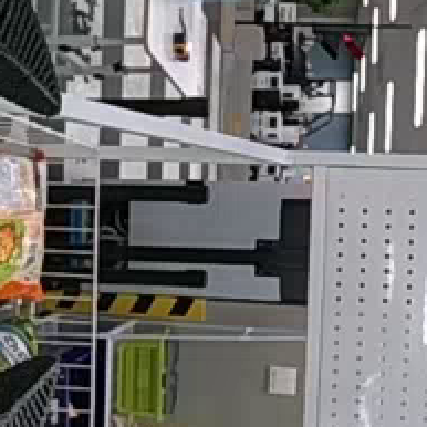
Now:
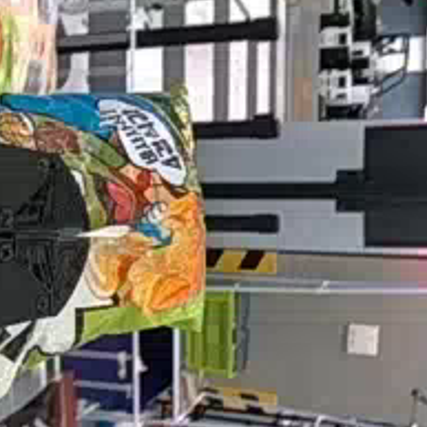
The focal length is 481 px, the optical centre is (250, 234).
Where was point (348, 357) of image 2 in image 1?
[270, 397]
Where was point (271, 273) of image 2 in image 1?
[199, 319]
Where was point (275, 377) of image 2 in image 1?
[204, 417]
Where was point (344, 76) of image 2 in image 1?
[274, 117]
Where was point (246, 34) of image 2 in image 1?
[181, 111]
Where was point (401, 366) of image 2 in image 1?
hidden
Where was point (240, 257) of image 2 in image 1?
[170, 304]
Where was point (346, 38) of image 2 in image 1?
[277, 82]
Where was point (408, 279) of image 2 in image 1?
hidden
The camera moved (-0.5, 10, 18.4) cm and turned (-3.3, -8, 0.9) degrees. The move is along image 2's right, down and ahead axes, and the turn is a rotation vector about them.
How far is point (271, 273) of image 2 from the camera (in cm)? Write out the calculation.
Match in image 1: (199, 319)
Lens distortion: small
Corrected for the turn = (199, 319) rotated by (3.3, 8, -0.9) degrees = (268, 291)
Shift in y = 291 − 273 = 18 px
Pixels from centre = 291 − 234 = 57 px
Depth = (focal length × move down − pixels from centre × move ahead) ÷ shift = (481 × 10 − 57 × 18.4) ÷ 18 = (4810 − 1048.8) ÷ 18 = 3761.2 ÷ 18 = 209.0 cm
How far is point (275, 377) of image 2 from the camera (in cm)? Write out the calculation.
Match in image 1: (204, 417)
Lens distortion: small
Corrected for the turn = (204, 417) rotated by (3.3, 8, -0.9) degrees = (274, 386)
Shift in y = 386 − 377 = 9 px, too small to triangulate
Depth by eye ≈ 213.1 cm
